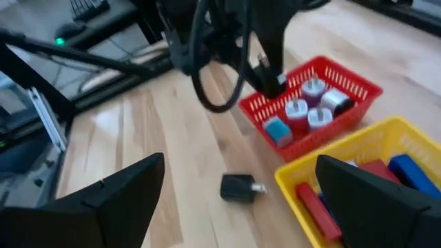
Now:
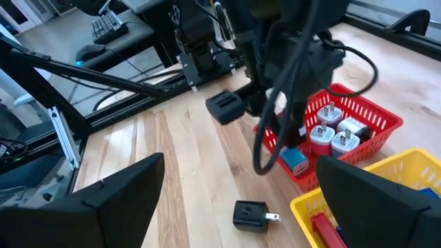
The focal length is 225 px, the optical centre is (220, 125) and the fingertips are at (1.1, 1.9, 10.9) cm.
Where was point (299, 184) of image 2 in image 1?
[283, 155]
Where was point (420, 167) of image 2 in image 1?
[399, 134]
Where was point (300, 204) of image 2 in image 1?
[284, 174]
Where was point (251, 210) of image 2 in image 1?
[239, 183]
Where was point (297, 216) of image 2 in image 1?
[281, 186]
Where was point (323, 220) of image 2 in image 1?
[307, 189]
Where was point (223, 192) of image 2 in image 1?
[211, 166]
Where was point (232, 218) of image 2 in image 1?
[220, 190]
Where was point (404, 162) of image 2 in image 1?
[384, 131]
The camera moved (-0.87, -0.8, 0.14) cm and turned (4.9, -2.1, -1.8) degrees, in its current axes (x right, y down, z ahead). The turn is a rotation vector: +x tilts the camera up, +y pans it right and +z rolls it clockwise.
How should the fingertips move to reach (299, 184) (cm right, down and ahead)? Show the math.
In image 1: (283, 155)
Lens distortion: small
Corrected for the turn = (283, 155) rotated by (-4.9, 2.1, 1.8) degrees = (292, 177)
Disparity in x = 292 - 299 = -7 px, too small to triangulate
Depth by eye ~ 26.0 cm
Right of the camera = (x - centre x) * depth / focal length = (299 - 220) * 26.0 / 225 = 9.1 cm
Down from the camera = (y - centre y) * depth / focal length = (184 - 125) * 26.0 / 225 = 6.8 cm
From the fingertips = (right, down, depth) - fingertips = (9.1, 6.8, 26.0) - (1.1, 1.9, 10.9) = (8.0, 4.9, 15.1) cm
Between the fingers? no
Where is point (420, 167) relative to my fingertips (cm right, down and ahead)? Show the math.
In image 1: (399, 134)
Lens distortion: small
Corrected for the turn = (399, 134) rotated by (-4.9, 2.1, 1.8) degrees = (414, 160)
Disparity in y = 160 - 167 = -7 px, too small to triangulate
Depth by eye ~ 23.7 cm
Right of the camera ~ 21.3 cm
Down from the camera ~ 4.4 cm
From the fingertips = (right, down, depth) - fingertips = (21.3, 4.4, 23.7) - (1.1, 1.9, 10.9) = (20.2, 2.5, 12.8) cm
Between the fingers? no
